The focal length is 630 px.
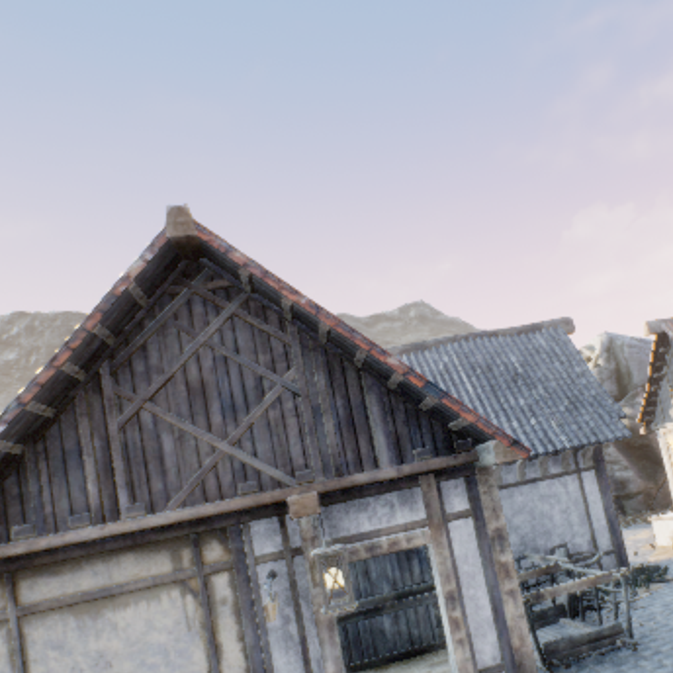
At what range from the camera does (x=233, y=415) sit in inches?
272

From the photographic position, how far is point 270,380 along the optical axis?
7.01 meters

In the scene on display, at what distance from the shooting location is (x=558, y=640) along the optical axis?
7807mm

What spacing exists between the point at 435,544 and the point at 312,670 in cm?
187

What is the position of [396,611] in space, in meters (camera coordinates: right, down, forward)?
(1.03, 4.76, 10.28)

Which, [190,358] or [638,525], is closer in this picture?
[190,358]

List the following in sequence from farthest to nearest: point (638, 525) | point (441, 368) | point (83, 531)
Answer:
point (638, 525) → point (441, 368) → point (83, 531)

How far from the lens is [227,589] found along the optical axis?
667cm

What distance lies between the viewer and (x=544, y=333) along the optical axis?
1470 centimetres

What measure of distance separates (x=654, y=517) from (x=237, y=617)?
1269 centimetres

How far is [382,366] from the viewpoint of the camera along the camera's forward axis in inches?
261

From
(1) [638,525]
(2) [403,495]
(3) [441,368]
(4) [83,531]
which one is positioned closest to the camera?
(4) [83,531]

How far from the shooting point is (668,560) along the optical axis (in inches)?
507

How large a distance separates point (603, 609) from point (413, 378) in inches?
277

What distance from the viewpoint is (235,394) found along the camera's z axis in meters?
6.97

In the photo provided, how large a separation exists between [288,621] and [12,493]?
302 centimetres

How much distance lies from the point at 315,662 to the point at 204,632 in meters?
1.21

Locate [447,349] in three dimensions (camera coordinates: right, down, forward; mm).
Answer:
(2633, 350, 14504)

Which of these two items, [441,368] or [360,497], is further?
[441,368]

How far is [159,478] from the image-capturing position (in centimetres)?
670

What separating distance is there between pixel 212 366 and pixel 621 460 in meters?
18.5

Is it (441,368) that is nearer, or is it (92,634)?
(92,634)

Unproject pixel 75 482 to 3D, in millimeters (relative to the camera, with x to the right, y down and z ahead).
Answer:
(-2576, 1515, 6663)
